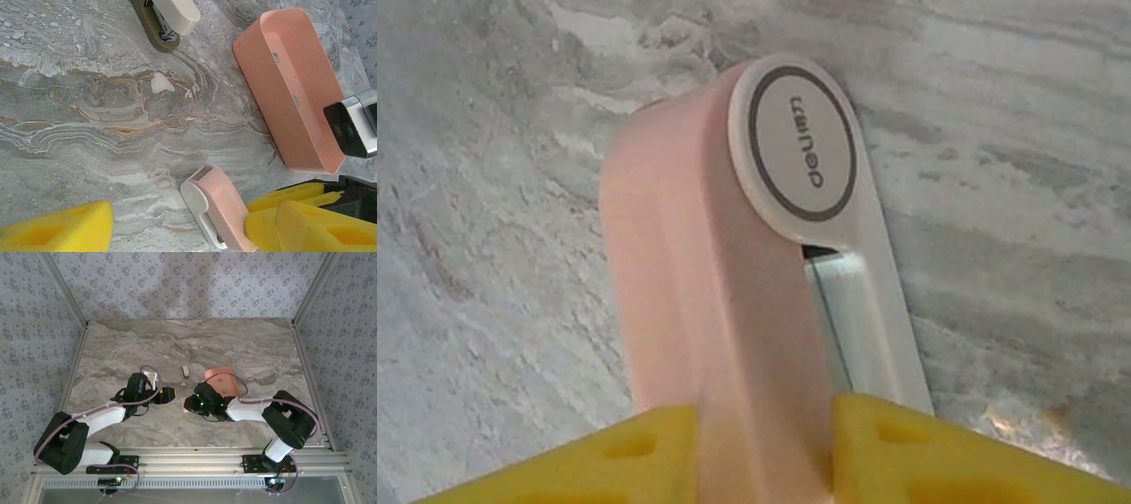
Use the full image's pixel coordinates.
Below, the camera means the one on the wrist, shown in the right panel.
What lateral offset separates the stapler at x=729, y=323 from the gripper's fingertips? Give it in centimeters.

0.5 to the left

Depth to the stapler at x=729, y=323, please. Give it in centimeters. Digits only.

8.9

